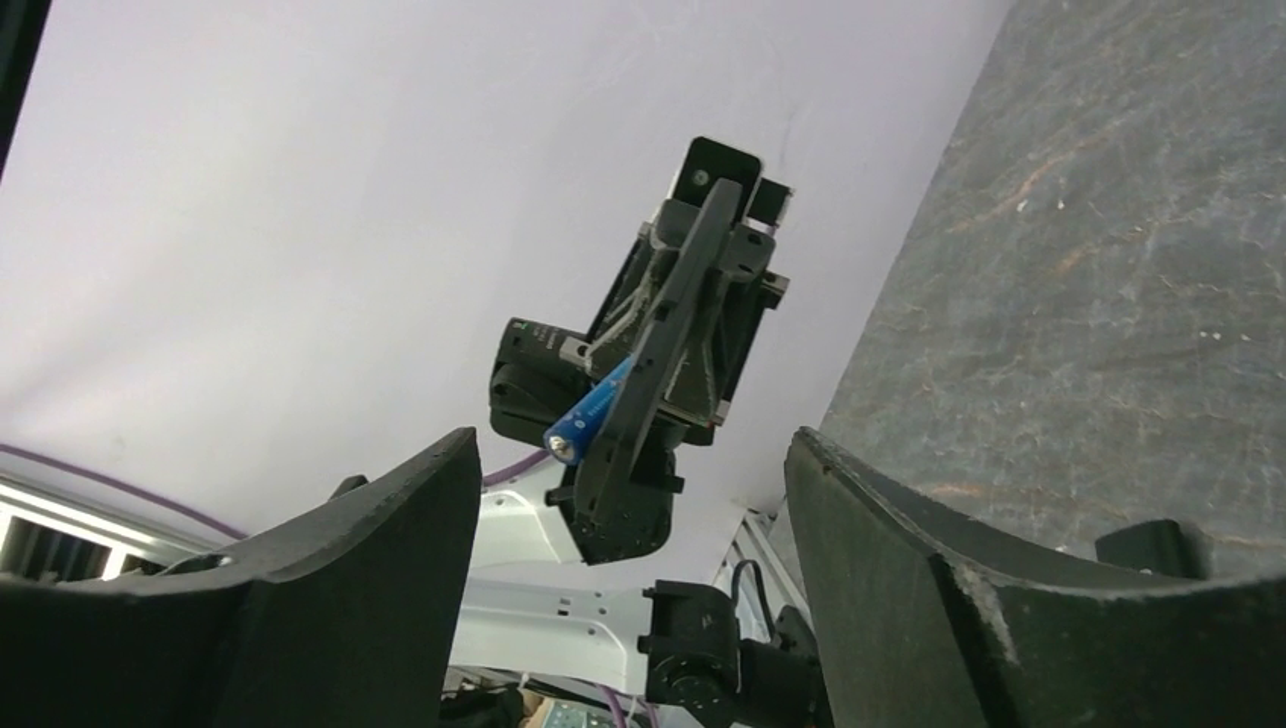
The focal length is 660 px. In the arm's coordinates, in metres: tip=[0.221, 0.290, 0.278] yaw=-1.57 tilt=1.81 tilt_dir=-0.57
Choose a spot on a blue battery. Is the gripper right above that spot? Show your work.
Blue battery: at (589, 410)
Going straight down, the gripper lands at: (632, 439)
Offset right in the picture ≈ -0.003 m
Offset up in the picture ≈ 0.016 m
Picture right, in the arm's axes = (cos(yaw), sin(yaw)) = (cos(-1.57), sin(-1.57)) = (0.001, -1.000)
Picture up, in the arm's axes = (-sin(yaw), cos(yaw)) = (1.000, 0.001)
Move = offset right × picture right + offset up × picture up = -0.003 × (0.001, -1.000) + 0.016 × (1.000, 0.001) = (0.016, 0.003) m
Target = tip + move = (0.221, 0.290) + (0.016, 0.003) = (0.237, 0.293) m
Length of the move = √(0.016² + 0.003²) = 0.016 m
Lined up (within 0.02 m)? 0.016 < 0.02, so yes
